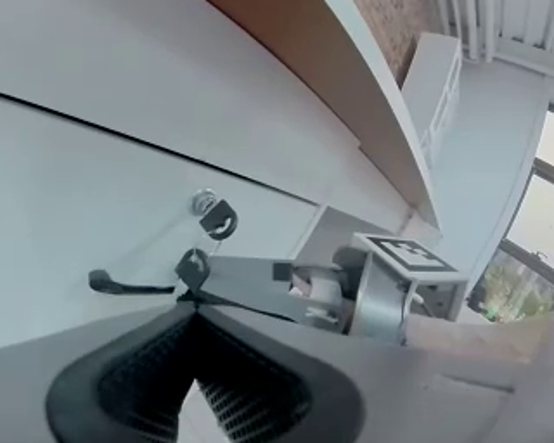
Which has the larger depth value, the point at (151, 315) or the round lock @ (208, 203)?
the round lock @ (208, 203)
Which has the larger depth value, the point at (161, 0) or the handle @ (135, 288)?
the handle @ (135, 288)
Which has the larger depth value, the point at (47, 248) or the point at (257, 305)?
the point at (257, 305)
Which has the larger depth value, the point at (399, 198) or the point at (269, 289)?
the point at (399, 198)
Can you measure the round lock @ (208, 203) to the handle @ (135, 288)? Round it. Write numbers in words.
eight centimetres
Camera-to-point at (315, 300) range? Round it. Write numbers in words.
sixteen centimetres
